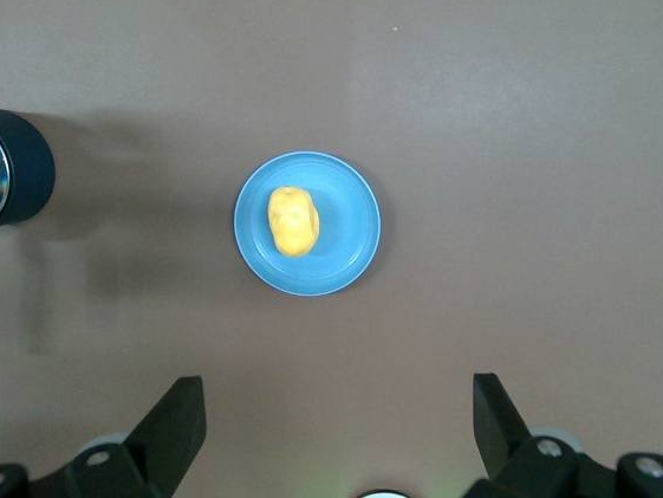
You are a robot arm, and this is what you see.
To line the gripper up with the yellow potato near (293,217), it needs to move 8.1 centimetres left.
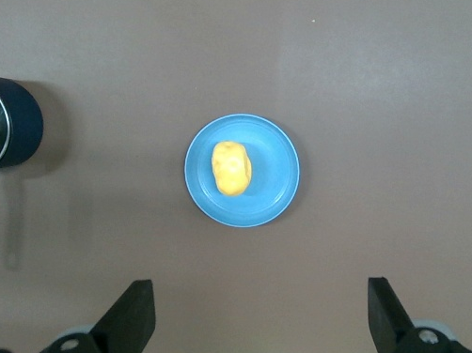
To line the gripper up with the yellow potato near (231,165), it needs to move 7.2 centimetres left.
